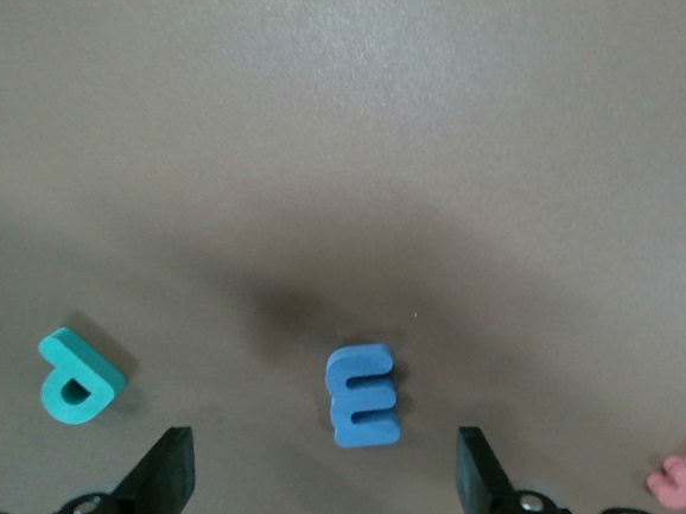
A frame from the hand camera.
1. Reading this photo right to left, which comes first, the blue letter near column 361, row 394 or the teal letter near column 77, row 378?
the blue letter
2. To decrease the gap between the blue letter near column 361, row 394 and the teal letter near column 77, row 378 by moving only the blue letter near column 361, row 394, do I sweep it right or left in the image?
left
